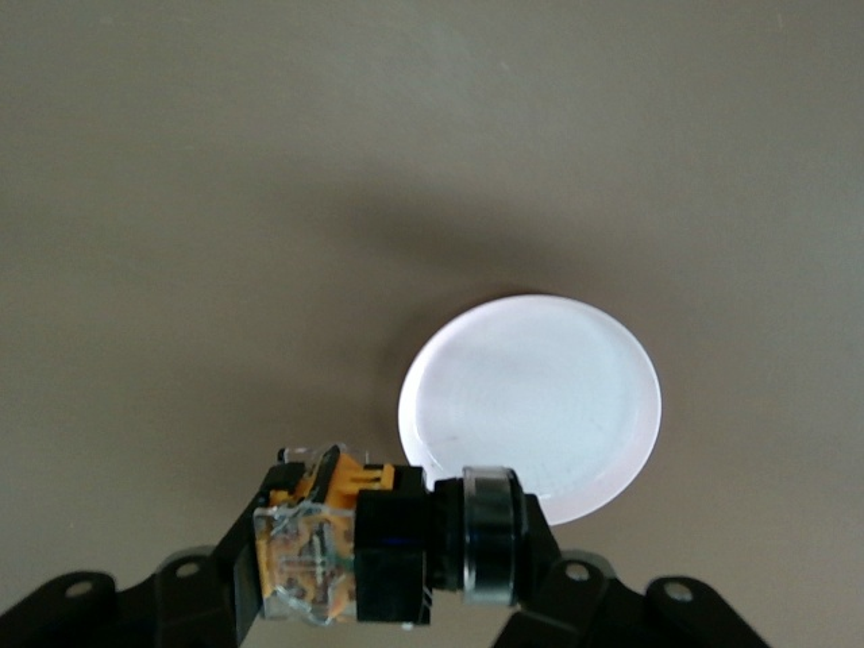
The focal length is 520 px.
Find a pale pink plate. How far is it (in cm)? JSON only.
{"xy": [540, 393], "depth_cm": 38.0}
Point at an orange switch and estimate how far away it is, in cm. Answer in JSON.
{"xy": [363, 547], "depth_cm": 12.0}
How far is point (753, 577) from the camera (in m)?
0.431
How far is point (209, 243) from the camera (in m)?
0.354
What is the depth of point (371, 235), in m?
0.350
